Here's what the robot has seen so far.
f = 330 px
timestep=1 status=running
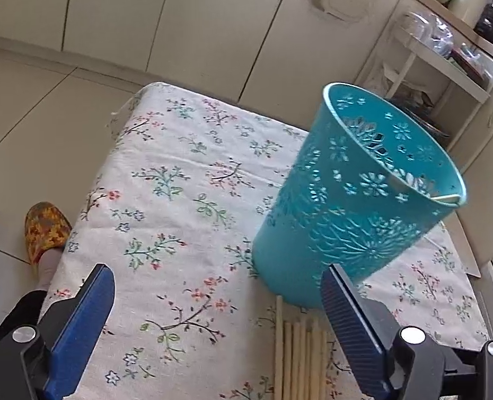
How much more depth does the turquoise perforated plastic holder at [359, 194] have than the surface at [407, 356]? approx. 11.4 cm
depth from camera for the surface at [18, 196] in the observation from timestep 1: approx. 66.9 cm
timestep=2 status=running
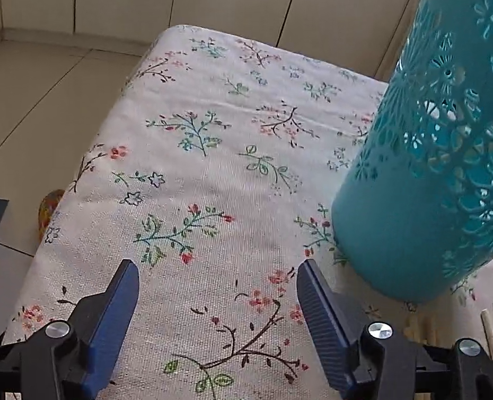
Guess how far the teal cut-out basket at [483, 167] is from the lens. approx. 9.9 cm
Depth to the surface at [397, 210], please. approx. 14.0 cm
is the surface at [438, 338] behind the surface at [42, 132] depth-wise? no
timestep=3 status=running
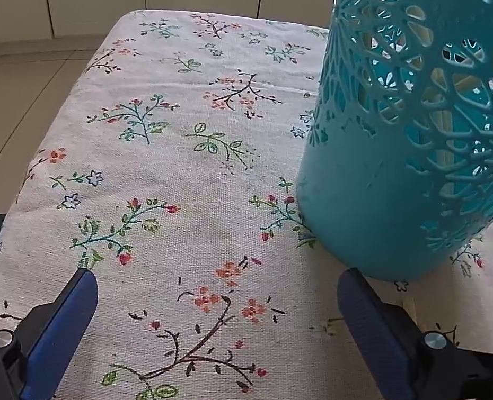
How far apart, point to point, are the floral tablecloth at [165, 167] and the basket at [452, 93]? approx. 13.9 cm
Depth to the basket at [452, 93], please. approx. 7.0 cm
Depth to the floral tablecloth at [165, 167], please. approx. 16.9 cm
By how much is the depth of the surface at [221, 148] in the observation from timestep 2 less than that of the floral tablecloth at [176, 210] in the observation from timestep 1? 8.5 cm
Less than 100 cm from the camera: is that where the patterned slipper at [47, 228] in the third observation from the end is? yes
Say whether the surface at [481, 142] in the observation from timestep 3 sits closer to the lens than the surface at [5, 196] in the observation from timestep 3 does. yes
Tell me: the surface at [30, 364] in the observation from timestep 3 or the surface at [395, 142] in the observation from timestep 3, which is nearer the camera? the surface at [30, 364] in the observation from timestep 3
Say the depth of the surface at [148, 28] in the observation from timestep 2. approx. 97.2 cm
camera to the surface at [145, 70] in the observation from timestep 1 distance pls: approx. 111.8 cm
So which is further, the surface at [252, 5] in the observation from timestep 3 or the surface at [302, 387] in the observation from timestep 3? the surface at [252, 5] in the observation from timestep 3
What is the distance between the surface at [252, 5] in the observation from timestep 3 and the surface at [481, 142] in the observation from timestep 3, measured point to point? approx. 102.9 cm
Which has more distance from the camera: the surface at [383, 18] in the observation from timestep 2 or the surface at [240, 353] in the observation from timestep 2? the surface at [383, 18] in the observation from timestep 2
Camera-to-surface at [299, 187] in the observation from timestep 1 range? approx. 22.4 cm
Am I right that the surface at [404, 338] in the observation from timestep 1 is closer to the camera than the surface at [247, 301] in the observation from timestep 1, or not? yes
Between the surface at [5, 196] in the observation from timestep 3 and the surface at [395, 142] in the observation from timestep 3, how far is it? approx. 79.3 cm
